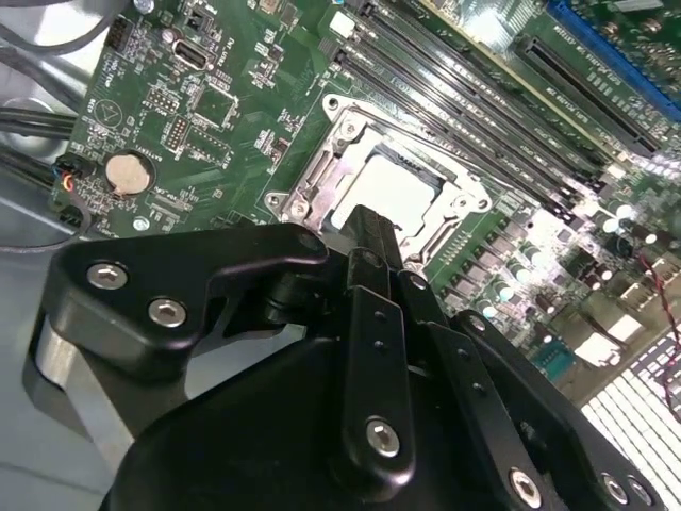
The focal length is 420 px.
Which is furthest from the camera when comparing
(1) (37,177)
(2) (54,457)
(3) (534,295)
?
(3) (534,295)

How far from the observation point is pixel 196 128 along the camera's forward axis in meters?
0.200

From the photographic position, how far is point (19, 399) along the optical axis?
0.133m

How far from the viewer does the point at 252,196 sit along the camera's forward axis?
0.712 ft

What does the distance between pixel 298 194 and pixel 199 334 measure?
14.8 centimetres

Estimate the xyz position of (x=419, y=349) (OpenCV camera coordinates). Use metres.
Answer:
(0.019, 0.023, 0.101)

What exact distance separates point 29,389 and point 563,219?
0.229m

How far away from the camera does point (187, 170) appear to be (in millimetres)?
209

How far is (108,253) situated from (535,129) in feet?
0.663

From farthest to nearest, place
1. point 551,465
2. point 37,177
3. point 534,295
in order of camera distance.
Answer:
1. point 534,295
2. point 37,177
3. point 551,465

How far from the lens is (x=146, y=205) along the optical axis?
0.709ft

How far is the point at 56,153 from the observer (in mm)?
218

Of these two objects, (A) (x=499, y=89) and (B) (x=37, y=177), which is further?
(B) (x=37, y=177)

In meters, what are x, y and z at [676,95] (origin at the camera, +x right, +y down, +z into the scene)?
(0.152, -0.071, 0.187)

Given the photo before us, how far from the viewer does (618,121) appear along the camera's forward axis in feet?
0.661

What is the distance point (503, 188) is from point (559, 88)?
53 mm

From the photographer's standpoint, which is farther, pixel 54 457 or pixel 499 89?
pixel 499 89

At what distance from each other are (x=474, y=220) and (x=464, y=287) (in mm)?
40

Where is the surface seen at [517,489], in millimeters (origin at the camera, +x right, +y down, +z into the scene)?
(27, 36, 64)

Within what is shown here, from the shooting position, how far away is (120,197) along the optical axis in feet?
0.687

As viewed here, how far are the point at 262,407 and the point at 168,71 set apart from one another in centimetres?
17.4

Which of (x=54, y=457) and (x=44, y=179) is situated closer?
(x=54, y=457)

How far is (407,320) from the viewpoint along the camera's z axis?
4.26 inches
